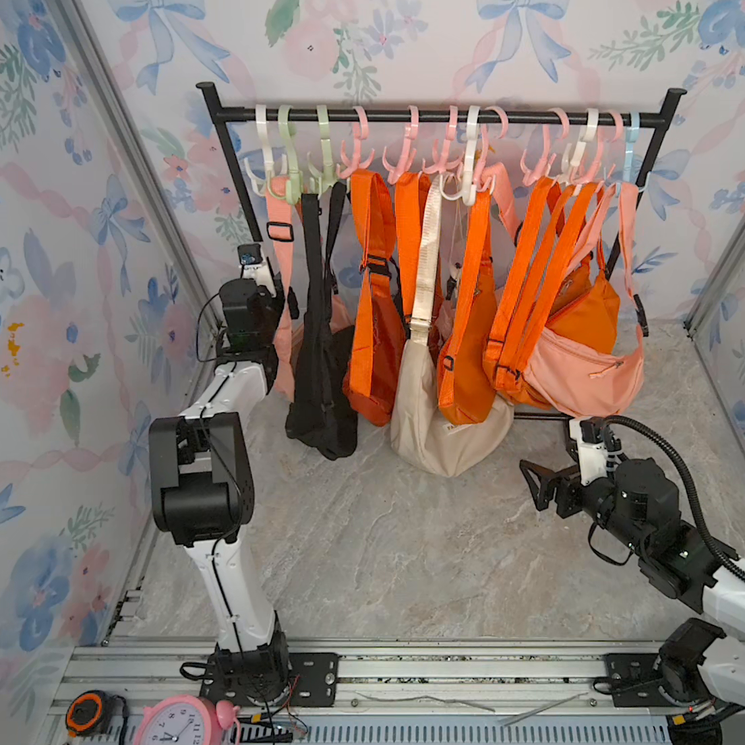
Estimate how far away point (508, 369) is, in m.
0.884
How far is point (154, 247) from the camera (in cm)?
104.6
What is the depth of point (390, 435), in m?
0.976
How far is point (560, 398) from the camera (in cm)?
92.8
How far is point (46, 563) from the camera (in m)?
0.720
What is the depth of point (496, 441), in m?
1.003
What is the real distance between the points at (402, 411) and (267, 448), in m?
0.319
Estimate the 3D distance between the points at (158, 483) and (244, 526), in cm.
10.1
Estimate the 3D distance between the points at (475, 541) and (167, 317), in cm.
77.6
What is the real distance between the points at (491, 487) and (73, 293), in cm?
77.3
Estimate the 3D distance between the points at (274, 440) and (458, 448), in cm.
37.8
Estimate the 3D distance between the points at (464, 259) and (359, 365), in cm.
25.2
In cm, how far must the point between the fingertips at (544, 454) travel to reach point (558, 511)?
10.6
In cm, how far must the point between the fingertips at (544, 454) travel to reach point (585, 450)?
11.3
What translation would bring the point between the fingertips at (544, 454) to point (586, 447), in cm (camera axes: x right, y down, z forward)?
3.2, -2.7, -10.9
